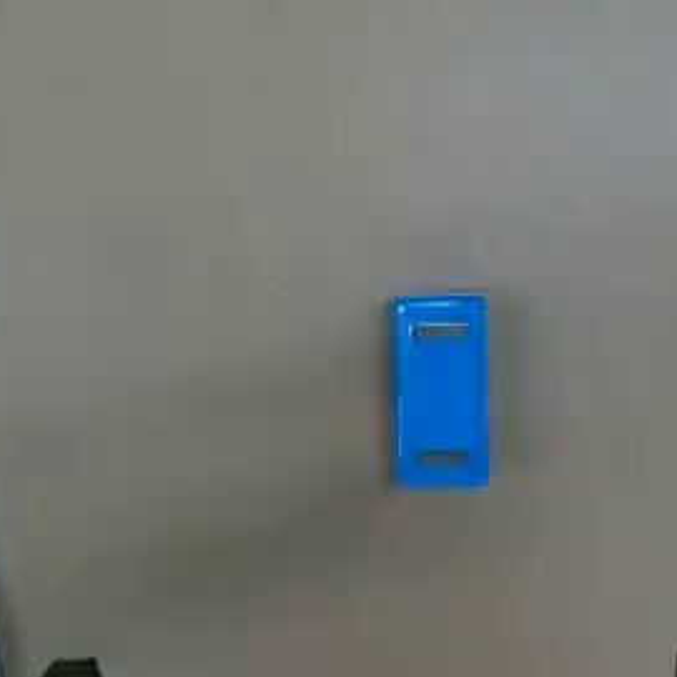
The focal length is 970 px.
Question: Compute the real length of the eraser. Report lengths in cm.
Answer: 10.8

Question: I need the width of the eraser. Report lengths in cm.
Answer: 5.4

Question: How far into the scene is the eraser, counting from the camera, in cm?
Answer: 54.1

